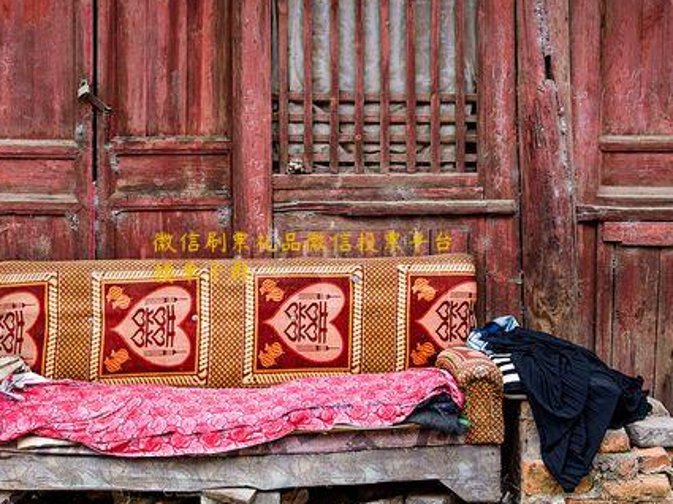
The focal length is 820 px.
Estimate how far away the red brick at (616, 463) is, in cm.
338.9
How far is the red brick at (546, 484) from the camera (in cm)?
338.9
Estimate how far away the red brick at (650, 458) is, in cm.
341.2
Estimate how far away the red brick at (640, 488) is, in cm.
337.1
